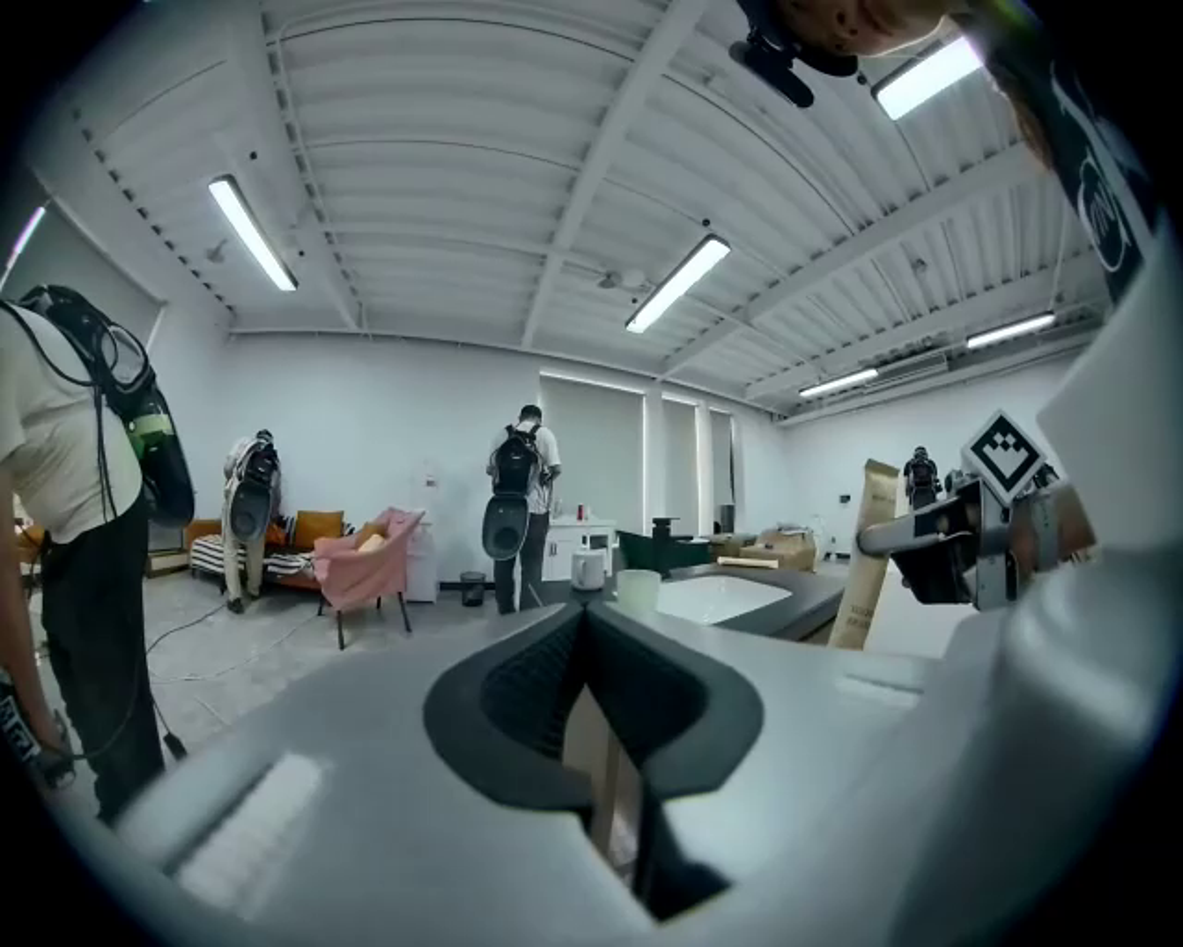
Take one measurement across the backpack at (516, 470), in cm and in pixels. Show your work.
Real span ≈ 50.6 cm
Edge pixels: (516, 428), (516, 494)
Span in pixels = 494 − 428 = 66 px
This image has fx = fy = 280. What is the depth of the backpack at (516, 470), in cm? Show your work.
Depth = focal length × real span / span in pixels = 280 × 50.6 / 66 = 214.7 cm
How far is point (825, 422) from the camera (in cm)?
422.5
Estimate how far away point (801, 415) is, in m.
4.41
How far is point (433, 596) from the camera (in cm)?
227.1
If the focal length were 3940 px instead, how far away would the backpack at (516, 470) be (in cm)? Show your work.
Depth = focal length × real span / span in pixels = 3940 × 50.6 / 66 = 3020.7 cm
